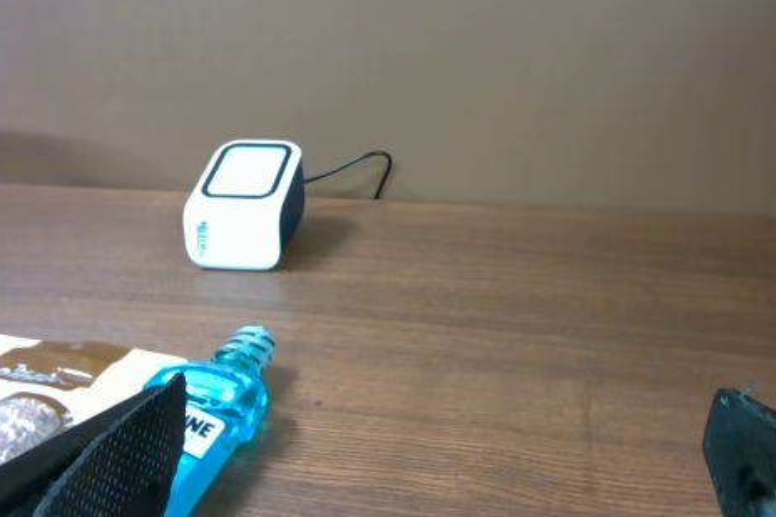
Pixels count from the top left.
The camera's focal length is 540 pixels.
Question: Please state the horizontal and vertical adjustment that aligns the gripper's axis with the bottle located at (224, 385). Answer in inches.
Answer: The alignment correction needed for the bottle located at (224, 385) in the tool frame is 5.0in left and 5.7in down.

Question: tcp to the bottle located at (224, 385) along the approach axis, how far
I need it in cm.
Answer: Counting only the direction the gripper points, the bottle located at (224, 385) is ahead of the jaw tips by 16.6cm.

